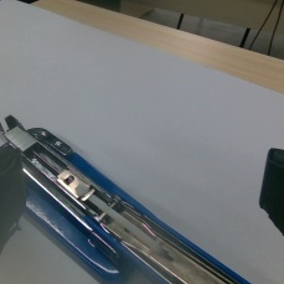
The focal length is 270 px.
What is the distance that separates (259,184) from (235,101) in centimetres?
9.3

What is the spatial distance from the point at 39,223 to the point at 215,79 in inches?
8.49

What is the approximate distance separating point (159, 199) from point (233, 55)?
25.1cm

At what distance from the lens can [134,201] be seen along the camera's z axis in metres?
0.15

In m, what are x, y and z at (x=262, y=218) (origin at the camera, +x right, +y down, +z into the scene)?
(0.076, 0.049, 0.179)

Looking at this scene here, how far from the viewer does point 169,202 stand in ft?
0.61

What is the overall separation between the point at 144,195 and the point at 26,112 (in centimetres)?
14.3

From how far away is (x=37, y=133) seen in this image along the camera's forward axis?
0.20 meters

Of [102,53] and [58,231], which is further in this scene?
[102,53]

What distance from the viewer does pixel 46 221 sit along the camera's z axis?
16.4 centimetres

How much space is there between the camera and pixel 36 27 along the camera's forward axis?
37.5cm

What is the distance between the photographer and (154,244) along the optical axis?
13.2 centimetres

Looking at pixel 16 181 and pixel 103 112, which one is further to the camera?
pixel 103 112

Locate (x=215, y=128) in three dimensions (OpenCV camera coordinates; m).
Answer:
(0.061, -0.012, 0.235)

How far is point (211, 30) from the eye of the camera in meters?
1.90

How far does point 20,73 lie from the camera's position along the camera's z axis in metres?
0.29
